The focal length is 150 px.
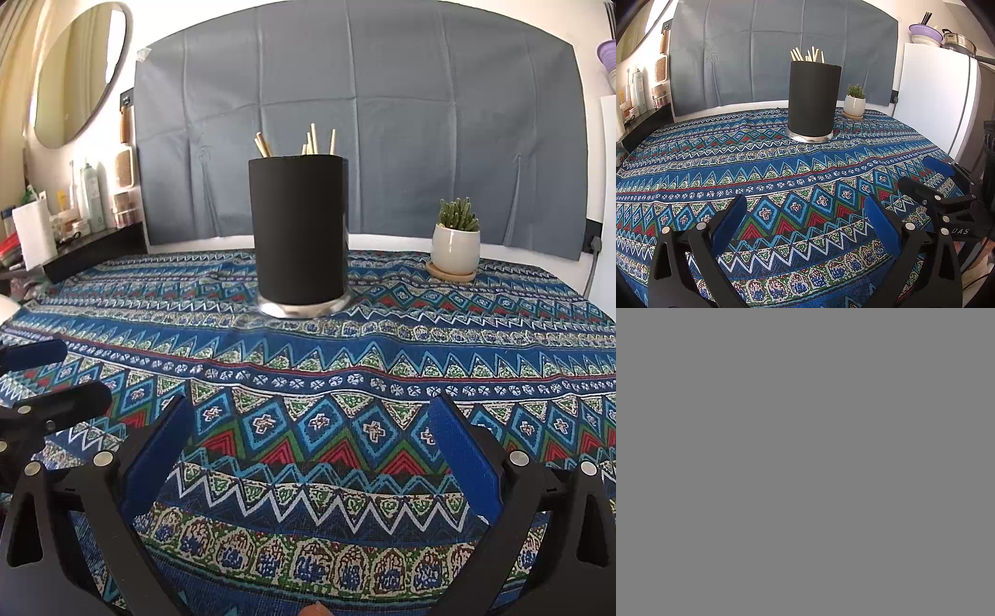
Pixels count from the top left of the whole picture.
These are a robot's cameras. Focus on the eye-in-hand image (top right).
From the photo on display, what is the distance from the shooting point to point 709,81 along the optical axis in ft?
1.445

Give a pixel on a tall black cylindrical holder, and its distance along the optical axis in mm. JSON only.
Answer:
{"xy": [813, 101], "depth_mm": 269}

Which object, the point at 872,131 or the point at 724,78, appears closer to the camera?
the point at 872,131

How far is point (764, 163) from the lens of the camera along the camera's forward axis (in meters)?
0.238

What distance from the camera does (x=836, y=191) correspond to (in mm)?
197

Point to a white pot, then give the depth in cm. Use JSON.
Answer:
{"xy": [854, 101], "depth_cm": 46.1}

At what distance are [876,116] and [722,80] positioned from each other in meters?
0.672

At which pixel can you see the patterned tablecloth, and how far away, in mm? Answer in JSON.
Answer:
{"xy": [758, 170], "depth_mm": 220}

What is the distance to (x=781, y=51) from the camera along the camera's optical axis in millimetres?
487

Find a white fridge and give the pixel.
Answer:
[931, 94]

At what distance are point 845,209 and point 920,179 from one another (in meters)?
0.206

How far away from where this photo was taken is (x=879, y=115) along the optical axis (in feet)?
1.971

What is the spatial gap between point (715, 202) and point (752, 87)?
523mm

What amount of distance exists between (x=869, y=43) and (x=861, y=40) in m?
0.058

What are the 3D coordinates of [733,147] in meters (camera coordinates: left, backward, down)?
(0.143, -0.267, -0.013)

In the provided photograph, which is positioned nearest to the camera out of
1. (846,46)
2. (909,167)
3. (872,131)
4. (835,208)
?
(835,208)

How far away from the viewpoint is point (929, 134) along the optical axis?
677 millimetres

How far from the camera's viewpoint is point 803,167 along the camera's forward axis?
237mm

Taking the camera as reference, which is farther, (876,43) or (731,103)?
(876,43)

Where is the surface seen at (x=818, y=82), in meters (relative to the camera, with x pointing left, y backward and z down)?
(-0.026, -0.247, -0.133)

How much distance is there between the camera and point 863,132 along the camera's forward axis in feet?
1.256
